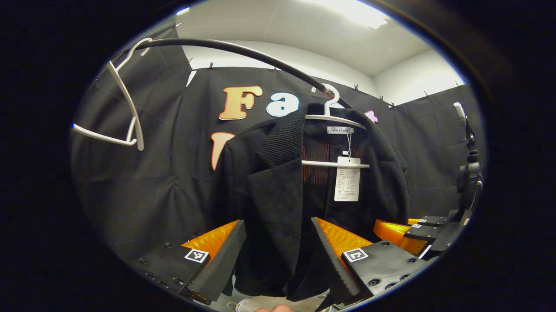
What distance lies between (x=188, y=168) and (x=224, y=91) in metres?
0.64

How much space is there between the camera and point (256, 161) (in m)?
0.21

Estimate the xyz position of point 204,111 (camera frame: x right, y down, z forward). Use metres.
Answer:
(-0.500, -0.362, 0.819)

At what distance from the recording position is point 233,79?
85.5 centimetres

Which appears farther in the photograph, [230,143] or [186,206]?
[186,206]

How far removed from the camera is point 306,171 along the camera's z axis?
9.49 inches

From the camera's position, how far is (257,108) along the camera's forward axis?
862mm

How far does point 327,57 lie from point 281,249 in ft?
6.21

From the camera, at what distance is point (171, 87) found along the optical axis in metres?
0.60

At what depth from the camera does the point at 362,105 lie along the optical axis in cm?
92.6

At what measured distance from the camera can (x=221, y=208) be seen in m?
0.22

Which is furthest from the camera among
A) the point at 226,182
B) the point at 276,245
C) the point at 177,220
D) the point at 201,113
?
the point at 201,113

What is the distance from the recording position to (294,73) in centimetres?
20.3

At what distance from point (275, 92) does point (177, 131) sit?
0.74 meters

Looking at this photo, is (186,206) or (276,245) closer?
(276,245)

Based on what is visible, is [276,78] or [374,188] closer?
[374,188]

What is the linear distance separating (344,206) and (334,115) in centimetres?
20.1

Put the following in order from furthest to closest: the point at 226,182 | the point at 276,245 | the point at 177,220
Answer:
the point at 177,220, the point at 226,182, the point at 276,245

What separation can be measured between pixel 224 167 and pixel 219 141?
639 millimetres

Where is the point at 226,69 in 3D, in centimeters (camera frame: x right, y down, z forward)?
(-40.3, -81.0, 85.6)

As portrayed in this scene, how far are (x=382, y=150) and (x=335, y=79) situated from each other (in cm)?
140.4

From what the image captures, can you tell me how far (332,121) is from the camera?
0.25 metres

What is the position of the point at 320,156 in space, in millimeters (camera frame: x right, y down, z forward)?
(79, -3, 245)
